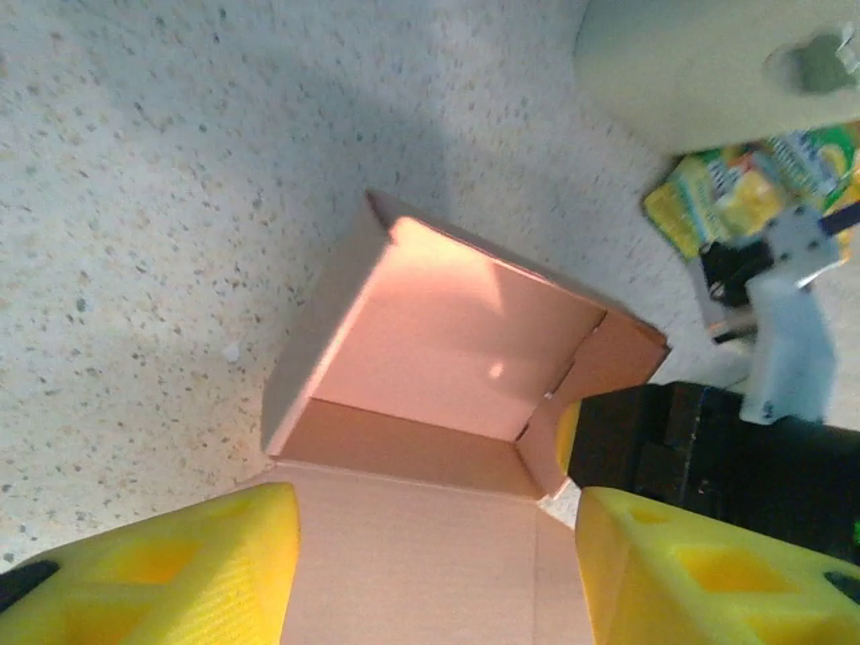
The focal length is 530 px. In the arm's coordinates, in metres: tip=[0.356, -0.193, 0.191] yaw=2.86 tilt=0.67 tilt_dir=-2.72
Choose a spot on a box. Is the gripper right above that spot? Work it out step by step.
Box: at (432, 366)
Going straight down, the gripper lands at: (279, 400)
Offset right in the picture ≈ 0.080 m
Offset up in the picture ≈ 0.003 m
Picture right, in the arm's axes = (cos(yaw), sin(yaw)) = (cos(2.86), sin(2.86)) = (-0.961, 0.278)
Picture up, in the arm's axes = (-sin(yaw), cos(yaw)) = (-0.278, -0.961)
Move = offset right × picture right + offset up × picture up = 0.080 × (-0.961, 0.278) + 0.003 × (-0.278, -0.961) = (-0.078, 0.019) m
Goal = tip + move = (0.356, -0.193) + (-0.078, 0.019) = (0.278, -0.174) m
Distance to move = √((-0.078)² + 0.019²) = 0.080 m
Lined up (within 0.02 m)? 0.080 ≥ 0.02, so no
